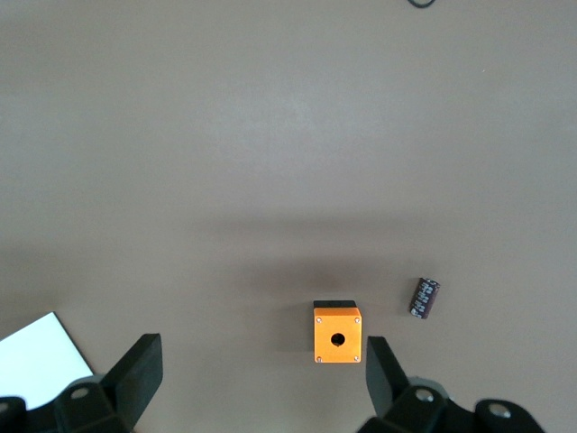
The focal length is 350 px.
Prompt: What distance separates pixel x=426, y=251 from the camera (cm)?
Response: 57.4 cm

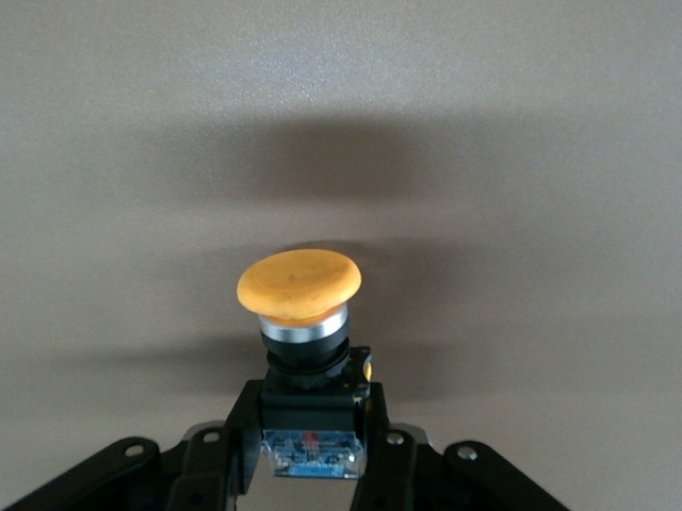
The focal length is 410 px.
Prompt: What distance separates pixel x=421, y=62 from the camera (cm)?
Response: 14.2 cm

